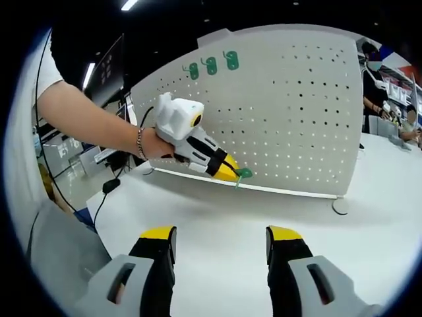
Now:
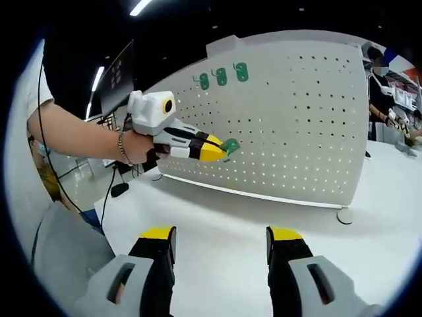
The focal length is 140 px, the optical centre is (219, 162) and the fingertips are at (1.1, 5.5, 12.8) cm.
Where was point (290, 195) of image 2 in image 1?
[284, 186]
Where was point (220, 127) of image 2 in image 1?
[210, 116]
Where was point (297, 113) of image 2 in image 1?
[290, 100]
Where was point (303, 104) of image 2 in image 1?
[296, 92]
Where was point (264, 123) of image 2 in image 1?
[255, 111]
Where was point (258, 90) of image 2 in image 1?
[248, 79]
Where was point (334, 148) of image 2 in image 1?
[328, 136]
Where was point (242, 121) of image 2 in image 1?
[233, 109]
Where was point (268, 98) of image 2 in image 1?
[259, 86]
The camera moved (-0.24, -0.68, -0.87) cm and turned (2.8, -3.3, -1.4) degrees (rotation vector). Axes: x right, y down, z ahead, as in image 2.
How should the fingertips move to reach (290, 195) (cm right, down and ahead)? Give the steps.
Match in image 1: (284, 186)
Lens distortion: too large to triangulate
Depth ≈ 31.1 cm
Right of the camera ≈ 17.9 cm
Down from the camera ≈ 8.3 cm
Offset = (right, down, depth) - fingertips = (17.9, 8.3, 31.1) - (1.1, 5.5, 12.8) = (16.8, 2.8, 18.3) cm
Between the fingers? no
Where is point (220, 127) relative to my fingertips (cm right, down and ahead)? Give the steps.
Match in image 1: (210, 116)
Lens distortion: small
With the camera's turn undone = (210, 116) rotated by (-2.8, 3.3, 1.4) degrees = (219, 123)
Shift in y = 123 - 127 = -4 px, too small to triangulate
Depth ≈ 34.2 cm
Right of the camera ≈ 0.4 cm
Down from the camera ≈ -8.9 cm
Offset = (right, down, depth) - fingertips = (0.4, -8.9, 34.2) - (1.1, 5.5, 12.8) = (-0.7, -14.4, 21.4) cm
Between the fingers? no
